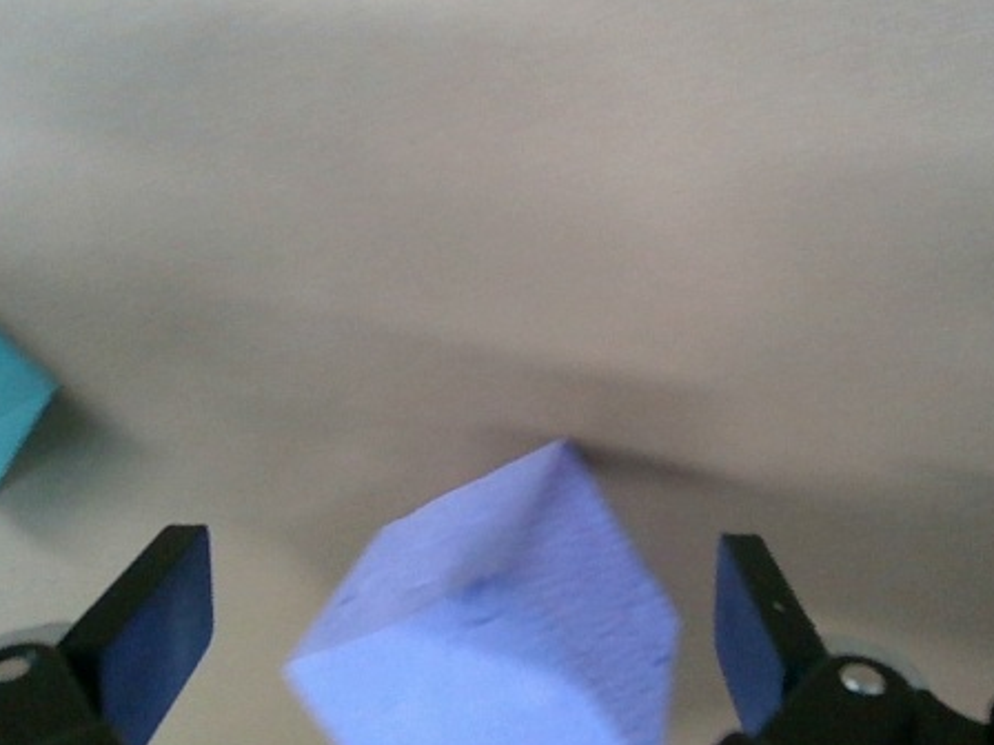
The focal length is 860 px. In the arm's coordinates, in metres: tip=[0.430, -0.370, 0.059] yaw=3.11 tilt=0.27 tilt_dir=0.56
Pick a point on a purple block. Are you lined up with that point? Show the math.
Purple block: pixel (500, 630)
Going straight down, the gripper lands at: (535, 429)
Offset right in the picture ≈ 0.005 m, ignoring height (the point only appears left of the landing spot because of the viewpoint)
Offset up in the picture ≈ -0.019 m
Picture right, in the arm's axes = (cos(yaw), sin(yaw)) = (cos(3.11), sin(3.11)) = (-1.000, 0.032)
Picture up, in the arm's axes = (-sin(yaw), cos(yaw)) = (-0.032, -1.000)
Move = offset right × picture right + offset up × picture up = 0.005 × (-1.000, 0.032) + (-0.019) × (-0.032, -1.000) = (-0.004, 0.019) m
Target = tip + move = (0.430, -0.370) + (-0.004, 0.019) = (0.426, -0.351) m
Length of the move = √((-0.004)² + 0.019²) = 0.019 m
Lined up (within 0.02 m)? 0.019 < 0.02, so yes
